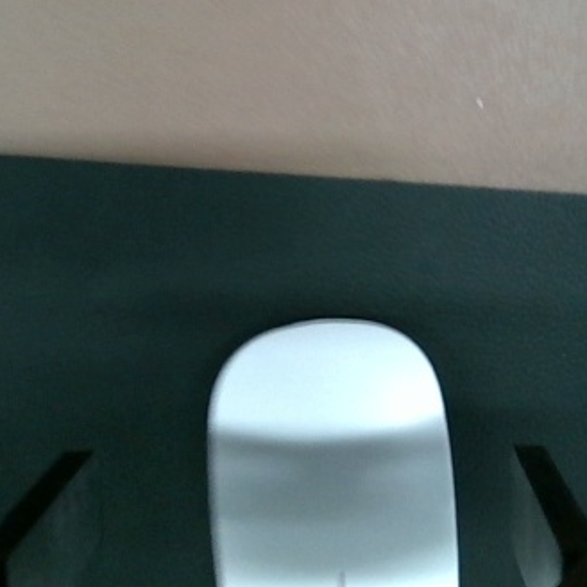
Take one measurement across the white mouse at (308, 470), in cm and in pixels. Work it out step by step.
Real span ≈ 6.0 cm
Edges: (208, 470), (451, 470)
Span in the image = 451 - 208 = 243 px
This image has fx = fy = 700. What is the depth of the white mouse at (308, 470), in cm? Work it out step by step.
Distance from the camera = focal length × real span / span in the image = 700 × 6.0 / 243 = 17.3 cm
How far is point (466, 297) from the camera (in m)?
0.183
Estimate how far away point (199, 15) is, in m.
0.168
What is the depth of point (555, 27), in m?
0.175
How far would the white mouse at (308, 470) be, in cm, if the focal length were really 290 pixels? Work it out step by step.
Distance from the camera = focal length × real span / span in the image = 290 × 6.0 / 243 = 7.2 cm
